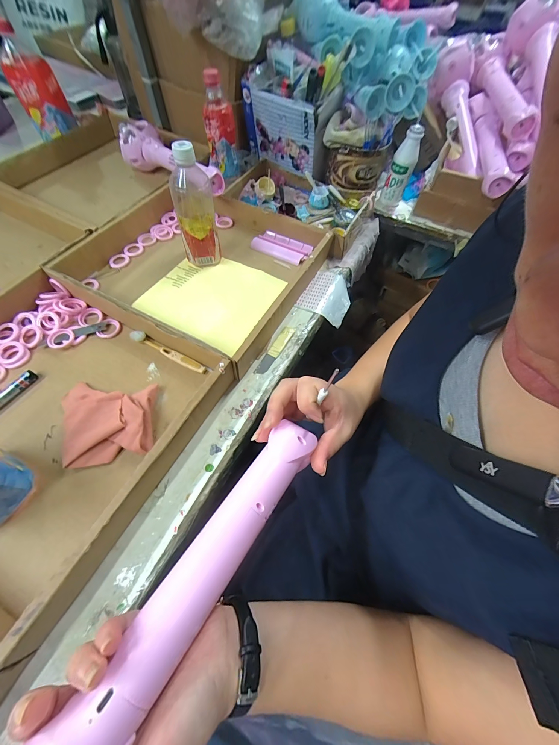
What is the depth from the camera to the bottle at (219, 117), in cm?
57.1
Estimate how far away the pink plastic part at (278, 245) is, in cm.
57.7
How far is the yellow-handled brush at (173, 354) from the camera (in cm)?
43.4
